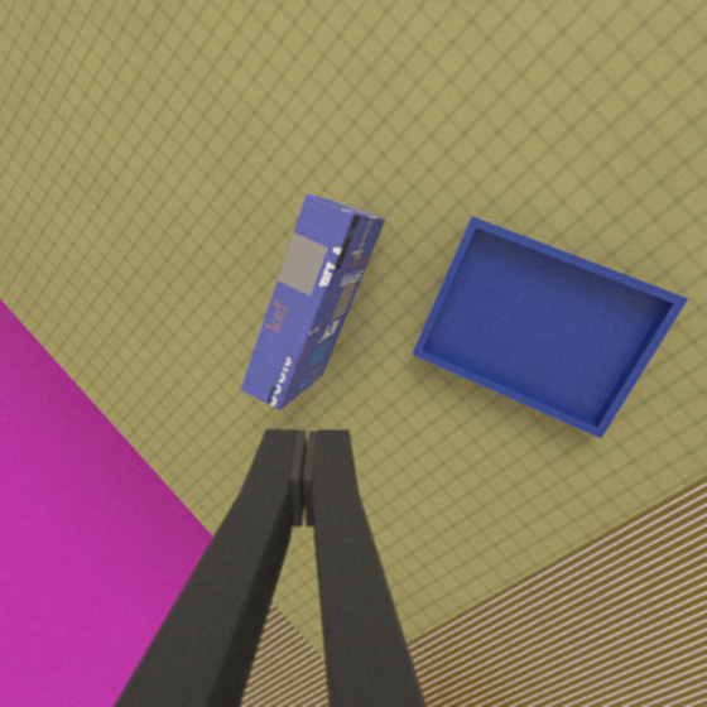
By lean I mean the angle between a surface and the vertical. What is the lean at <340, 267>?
1°
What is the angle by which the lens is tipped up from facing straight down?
21°
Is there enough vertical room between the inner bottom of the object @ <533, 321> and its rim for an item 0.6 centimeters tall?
yes
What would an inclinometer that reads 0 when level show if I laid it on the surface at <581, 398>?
0°
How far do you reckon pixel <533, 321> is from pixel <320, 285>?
10.5 centimeters
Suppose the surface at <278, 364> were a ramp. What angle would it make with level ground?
0°
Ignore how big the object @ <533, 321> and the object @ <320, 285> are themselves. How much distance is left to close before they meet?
3.9 centimeters
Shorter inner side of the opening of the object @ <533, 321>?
6.3 centimeters
